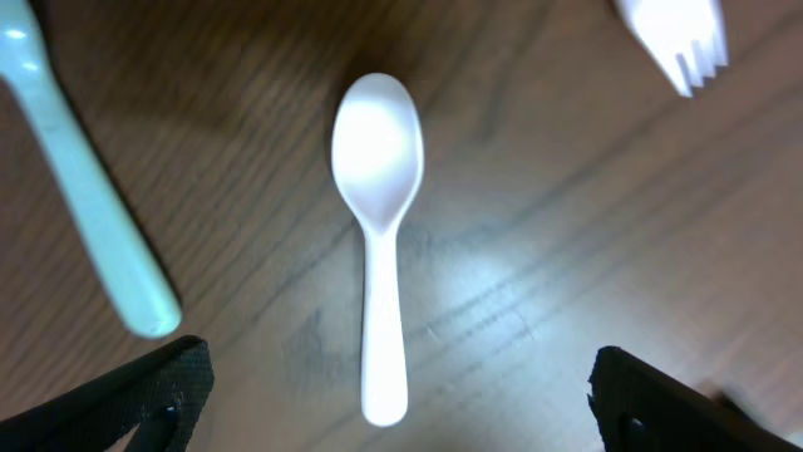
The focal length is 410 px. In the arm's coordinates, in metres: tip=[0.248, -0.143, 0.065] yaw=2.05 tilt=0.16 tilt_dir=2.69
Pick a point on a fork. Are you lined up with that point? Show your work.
Fork: at (675, 25)
Where the gripper would land: (375, 251)
Offset right in the picture ≈ 0.107 m
Offset up in the picture ≈ 0.084 m
Picture right, in the arm's axes = (cos(yaw), sin(yaw)) = (cos(2.05), sin(2.05)) = (-0.461, 0.887)
Picture up, in the arm's axes = (-sin(yaw), cos(yaw)) = (-0.887, -0.461)
Move = offset right · picture right + offset up · picture up = 0.107 · (-0.461, 0.887) + 0.084 · (-0.887, -0.461) = (-0.124, 0.056) m
Target = tip + move = (0.248, -0.143) + (-0.124, 0.056) = (0.124, -0.087) m
Distance to move = √((-0.124)² + 0.056²) = 0.136 m
Lined up (within 0.02 m)? 0.136 ≥ 0.02, so no
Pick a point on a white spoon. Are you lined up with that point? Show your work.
White spoon: at (378, 143)
Where the gripper would land: (375, 251)
Offset right in the picture ≈ 0.002 m
Offset up in the picture ≈ 0.044 m
Picture right, in the arm's axes = (cos(yaw), sin(yaw)) = (cos(2.05), sin(2.05)) = (-0.461, 0.887)
Picture up, in the arm's axes = (-sin(yaw), cos(yaw)) = (-0.887, -0.461)
Move = offset right · picture right + offset up · picture up = 0.002 · (-0.461, 0.887) + 0.044 · (-0.887, -0.461) = (-0.040, -0.019) m
Target = tip + move = (0.248, -0.143) + (-0.040, -0.019) = (0.208, -0.162) m
Distance to move = √((-0.040)² + (-0.019)²) = 0.044 m
Lined up (within 0.02 m)? 0.044 ≥ 0.02, so no
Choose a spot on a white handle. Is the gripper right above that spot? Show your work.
White handle: at (383, 368)
Where the gripper would land: (375, 251)
Offset right in the picture ≈ 0.003 m
Offset up in the picture ≈ -0.057 m
Picture right, in the arm's axes = (cos(yaw), sin(yaw)) = (cos(2.05), sin(2.05)) = (-0.461, 0.887)
Picture up, in the arm's axes = (-sin(yaw), cos(yaw)) = (-0.887, -0.461)
Move = offset right · picture right + offset up · picture up = 0.003 · (-0.461, 0.887) + (-0.057) · (-0.887, -0.461) = (0.049, 0.029) m
Target = tip + move = (0.248, -0.143) + (0.049, 0.029) = (0.297, -0.114) m
Distance to move = √(0.049² + 0.029²) = 0.057 m
Lined up (within 0.02 m)? 0.057 ≥ 0.02, so no
